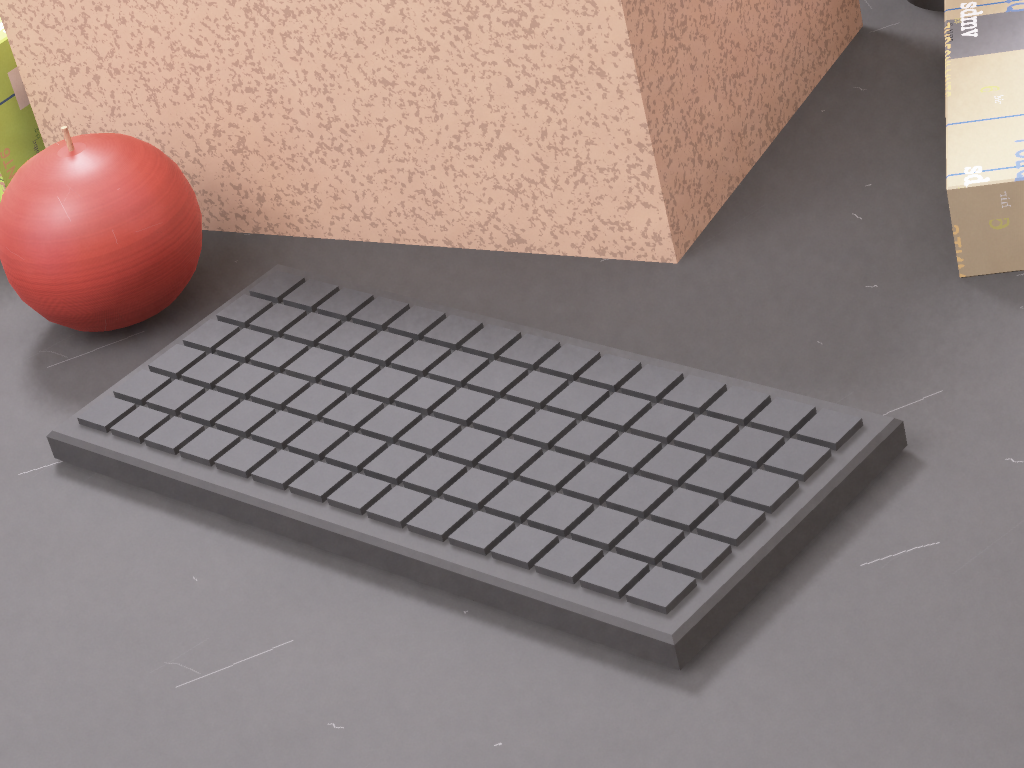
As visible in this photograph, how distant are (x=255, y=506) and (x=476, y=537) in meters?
0.096

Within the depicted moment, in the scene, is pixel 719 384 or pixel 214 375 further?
pixel 214 375

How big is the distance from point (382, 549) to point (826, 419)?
156 millimetres

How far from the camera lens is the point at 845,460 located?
0.898 meters

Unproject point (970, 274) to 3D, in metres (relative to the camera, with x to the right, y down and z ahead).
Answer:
(0.169, -0.040, 1.003)

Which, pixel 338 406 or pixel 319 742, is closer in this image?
pixel 319 742

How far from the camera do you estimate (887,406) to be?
94.5 cm

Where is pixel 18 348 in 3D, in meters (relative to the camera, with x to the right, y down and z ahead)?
(-0.202, -0.015, 1.117)

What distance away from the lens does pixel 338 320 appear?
104.4 centimetres

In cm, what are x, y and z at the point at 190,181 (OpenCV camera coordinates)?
(-13.7, -8.6, 115.8)

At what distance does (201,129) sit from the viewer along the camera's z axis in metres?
1.137

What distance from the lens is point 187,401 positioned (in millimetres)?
1018

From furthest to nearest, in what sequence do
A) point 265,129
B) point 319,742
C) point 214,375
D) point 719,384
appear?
point 265,129
point 214,375
point 719,384
point 319,742

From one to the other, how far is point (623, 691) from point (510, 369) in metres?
0.178

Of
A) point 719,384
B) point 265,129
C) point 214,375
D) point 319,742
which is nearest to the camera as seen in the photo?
point 319,742

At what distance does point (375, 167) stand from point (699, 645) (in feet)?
1.071

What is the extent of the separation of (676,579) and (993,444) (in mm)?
129

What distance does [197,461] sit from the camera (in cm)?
98.5

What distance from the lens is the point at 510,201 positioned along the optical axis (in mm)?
1081

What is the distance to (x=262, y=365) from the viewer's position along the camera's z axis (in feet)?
3.382

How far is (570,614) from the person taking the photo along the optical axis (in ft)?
2.842

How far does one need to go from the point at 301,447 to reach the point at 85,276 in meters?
0.147

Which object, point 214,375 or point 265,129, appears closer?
point 214,375
